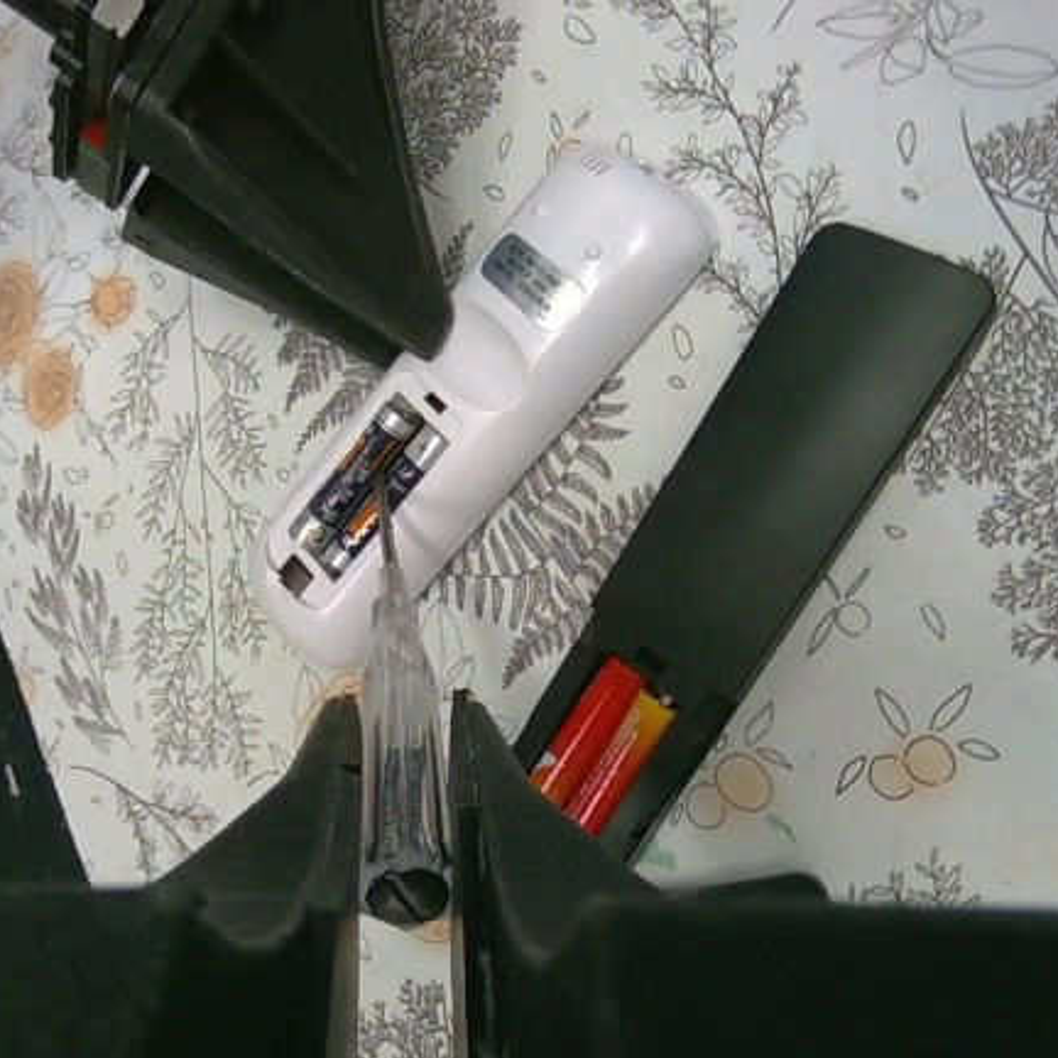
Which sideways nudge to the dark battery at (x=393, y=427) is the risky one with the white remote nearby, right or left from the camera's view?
Right.
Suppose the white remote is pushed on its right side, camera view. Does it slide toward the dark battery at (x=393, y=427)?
Yes.
